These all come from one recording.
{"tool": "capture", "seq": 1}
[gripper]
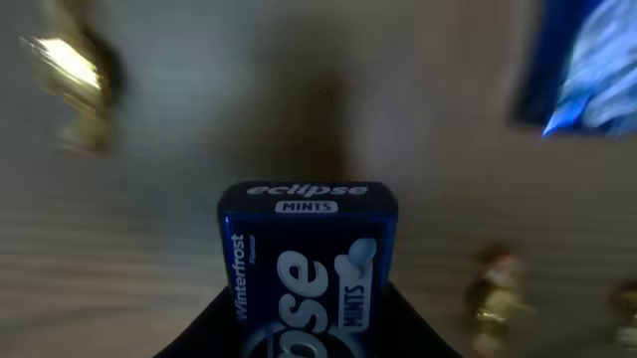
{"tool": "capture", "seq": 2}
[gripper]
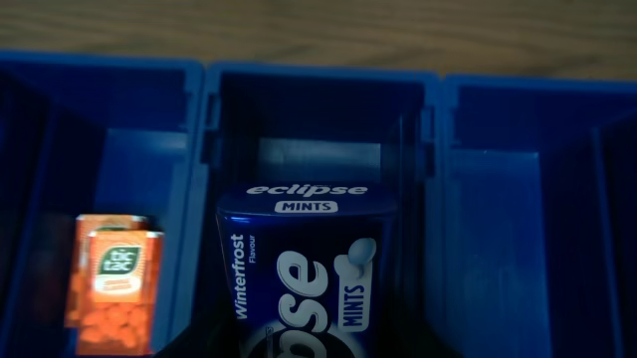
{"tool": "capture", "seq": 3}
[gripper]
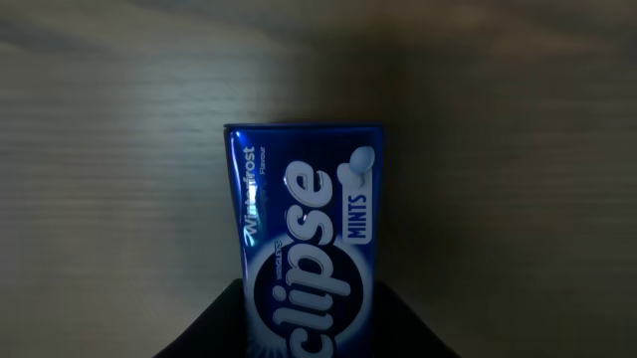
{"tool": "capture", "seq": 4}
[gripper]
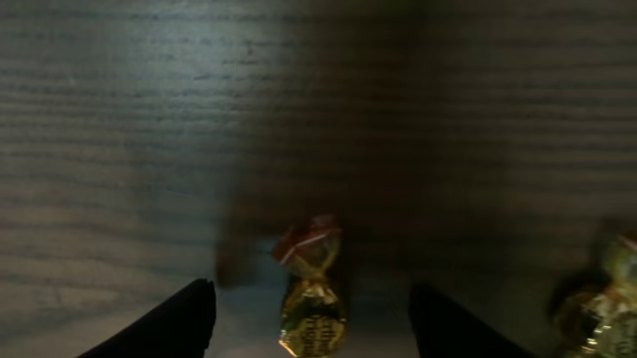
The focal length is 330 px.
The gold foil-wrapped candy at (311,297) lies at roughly 92 mm from the camera.
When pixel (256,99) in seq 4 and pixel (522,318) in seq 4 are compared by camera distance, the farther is pixel (522,318) in seq 4.
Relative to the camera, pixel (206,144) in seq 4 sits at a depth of 89 mm.
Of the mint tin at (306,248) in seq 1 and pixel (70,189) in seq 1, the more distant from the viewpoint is pixel (70,189) in seq 1.
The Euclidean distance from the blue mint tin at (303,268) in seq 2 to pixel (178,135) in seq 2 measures 180 mm.
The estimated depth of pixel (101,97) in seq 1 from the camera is 116 mm.
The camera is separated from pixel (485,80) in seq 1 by 127 mm.
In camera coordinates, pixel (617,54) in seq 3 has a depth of 108 mm.
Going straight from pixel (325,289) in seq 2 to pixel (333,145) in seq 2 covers 155 mm.
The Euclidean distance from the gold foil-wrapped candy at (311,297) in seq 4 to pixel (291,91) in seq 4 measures 57 mm.
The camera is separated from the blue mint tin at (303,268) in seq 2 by 64 mm.
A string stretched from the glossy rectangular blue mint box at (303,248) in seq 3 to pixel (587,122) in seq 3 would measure 111 mm.
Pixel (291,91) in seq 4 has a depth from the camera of 84 mm.
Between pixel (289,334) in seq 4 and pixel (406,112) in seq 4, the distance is 70 mm.
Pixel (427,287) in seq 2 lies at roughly 124 mm from the camera.
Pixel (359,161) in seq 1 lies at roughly 133 mm from the camera.
